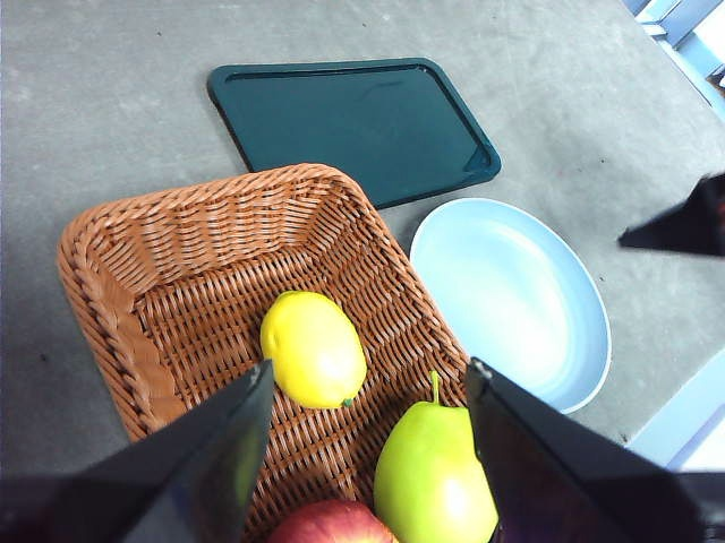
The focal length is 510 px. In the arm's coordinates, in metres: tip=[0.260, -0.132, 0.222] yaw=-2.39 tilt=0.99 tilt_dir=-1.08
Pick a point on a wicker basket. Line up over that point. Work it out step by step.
Wicker basket: at (172, 274)
Where the gripper would land: (237, 509)
Error right in the picture ≈ -0.063 m
Error up in the picture ≈ 0.133 m
Picture right, in the arm's axes = (cos(yaw), sin(yaw)) = (cos(-2.39), sin(-2.39)) = (-0.731, -0.683)
Picture up, in the arm's axes = (-sin(yaw), cos(yaw)) = (0.683, -0.731)
Move = error right × picture right + error up × picture up = -0.063 × (-0.731, -0.683) + 0.133 × (0.683, -0.731) = (0.137, -0.054) m
New position = tip + move = (0.260, -0.132) + (0.137, -0.054) = (0.397, -0.186) m
Distance to move = √(0.137² + (-0.054)²) = 0.147 m
Lined up already (within 0.02 m)? 0.147 ≥ 0.02, so no
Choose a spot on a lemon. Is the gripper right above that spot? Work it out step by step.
Lemon: at (310, 342)
Where the gripper would land: (237, 509)
Error right in the picture ≈ 0.019 m
Error up in the picture ≈ 0.078 m
Picture right, in the arm's axes = (cos(yaw), sin(yaw)) = (cos(-2.39), sin(-2.39)) = (-0.731, -0.683)
Picture up, in the arm's axes = (-sin(yaw), cos(yaw)) = (0.683, -0.731)
Move = error right × picture right + error up × picture up = 0.019 × (-0.731, -0.683) + 0.078 × (0.683, -0.731) = (0.039, -0.070) m
New position = tip + move = (0.260, -0.132) + (0.039, -0.070) = (0.299, -0.202) m
Distance to move = √(0.039² + (-0.070)²) = 0.080 m
Lined up (within 0.02 m)? 0.080 ≥ 0.02, so no
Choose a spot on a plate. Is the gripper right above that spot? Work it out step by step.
Plate: at (519, 300)
Where the gripper would land: (237, 509)
Error right in the picture ≈ 0.230 m
Error up in the picture ≈ 0.186 m
Picture right, in the arm's axes = (cos(yaw), sin(yaw)) = (cos(-2.39), sin(-2.39)) = (-0.731, -0.683)
Picture up, in the arm's axes = (-sin(yaw), cos(yaw)) = (0.683, -0.731)
Move = error right × picture right + error up × picture up = 0.230 × (-0.731, -0.683) + 0.186 × (0.683, -0.731) = (-0.041, -0.293) m
New position = tip + move = (0.260, -0.132) + (-0.041, -0.293) = (0.219, -0.425) m
Distance to move = √((-0.041)² + (-0.293)²) = 0.296 m
Lined up (within 0.02 m)? 0.296 ≥ 0.02, so no
